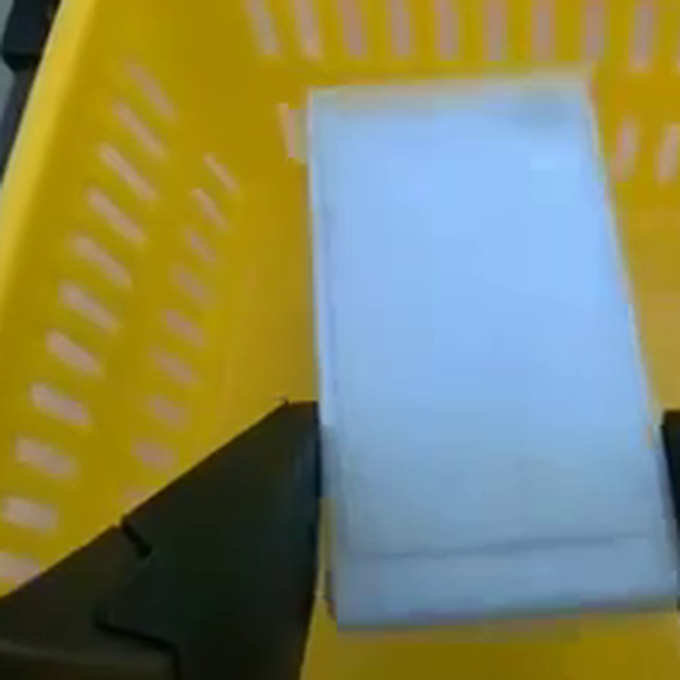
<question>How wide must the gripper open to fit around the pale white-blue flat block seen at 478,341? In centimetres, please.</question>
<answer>Width-wise, the pale white-blue flat block seen at 478,341 comes in at 3.3 cm.</answer>
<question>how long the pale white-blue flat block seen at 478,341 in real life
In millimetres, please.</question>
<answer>The span of the pale white-blue flat block seen at 478,341 along its longest direction is 59 mm.</answer>
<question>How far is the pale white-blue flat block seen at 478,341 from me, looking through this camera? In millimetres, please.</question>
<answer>Measured from the camera, the pale white-blue flat block seen at 478,341 is 101 mm away.</answer>
